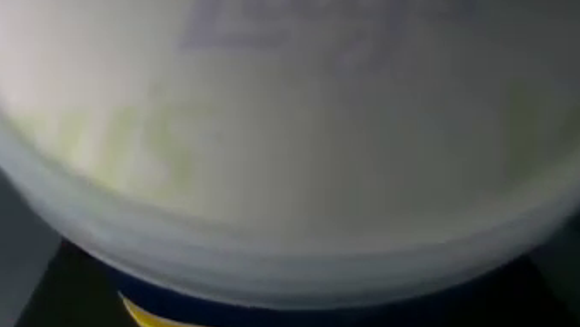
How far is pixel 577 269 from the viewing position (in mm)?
294

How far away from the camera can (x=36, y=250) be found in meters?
0.272

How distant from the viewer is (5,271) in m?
0.266

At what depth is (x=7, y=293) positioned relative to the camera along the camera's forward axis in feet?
0.855
